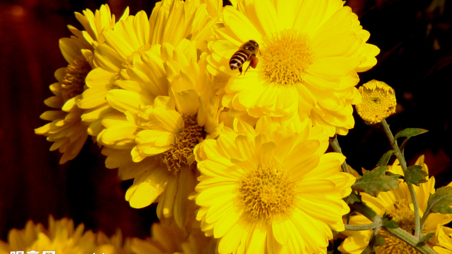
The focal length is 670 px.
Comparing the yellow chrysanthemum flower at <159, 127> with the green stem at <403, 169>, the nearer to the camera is the yellow chrysanthemum flower.
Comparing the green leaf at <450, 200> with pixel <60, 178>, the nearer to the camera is the green leaf at <450, 200>.
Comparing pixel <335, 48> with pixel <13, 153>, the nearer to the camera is pixel <335, 48>.
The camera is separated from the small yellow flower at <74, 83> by 22.2 cm.
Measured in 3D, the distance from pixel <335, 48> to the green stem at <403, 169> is 5.4 cm.
